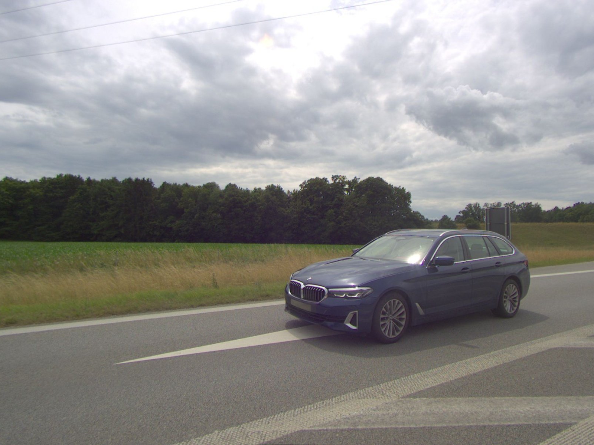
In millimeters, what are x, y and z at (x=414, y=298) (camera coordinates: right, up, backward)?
(1673, -1043, -5250)

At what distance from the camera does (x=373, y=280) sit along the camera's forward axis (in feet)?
18.7

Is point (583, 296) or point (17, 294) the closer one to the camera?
point (17, 294)

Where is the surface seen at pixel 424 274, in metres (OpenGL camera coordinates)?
(1.87, -0.74, -5.41)

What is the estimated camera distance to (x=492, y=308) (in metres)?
6.81

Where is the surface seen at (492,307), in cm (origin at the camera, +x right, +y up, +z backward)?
(362, -151, -688)

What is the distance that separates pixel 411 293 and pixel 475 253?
1.55 meters

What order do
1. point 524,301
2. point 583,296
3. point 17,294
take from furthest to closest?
point 583,296
point 17,294
point 524,301

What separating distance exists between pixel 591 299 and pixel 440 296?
4.68 metres

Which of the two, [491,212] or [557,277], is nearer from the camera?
[557,277]

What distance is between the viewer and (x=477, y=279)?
6072 mm

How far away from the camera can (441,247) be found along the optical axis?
7.50 m

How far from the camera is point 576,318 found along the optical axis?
6.19m

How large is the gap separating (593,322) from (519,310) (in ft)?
3.49

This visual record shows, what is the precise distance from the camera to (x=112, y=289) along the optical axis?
30.7 ft

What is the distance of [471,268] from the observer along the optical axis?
5913 mm

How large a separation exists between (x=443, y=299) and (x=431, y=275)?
1.53 ft

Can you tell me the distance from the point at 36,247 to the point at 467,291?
1605 inches

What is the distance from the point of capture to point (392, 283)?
556cm

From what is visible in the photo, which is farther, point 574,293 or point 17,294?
point 574,293

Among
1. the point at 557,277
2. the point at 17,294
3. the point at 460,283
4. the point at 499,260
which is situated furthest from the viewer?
the point at 557,277

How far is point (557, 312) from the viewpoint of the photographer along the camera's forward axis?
659 cm

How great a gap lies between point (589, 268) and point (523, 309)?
10462 millimetres
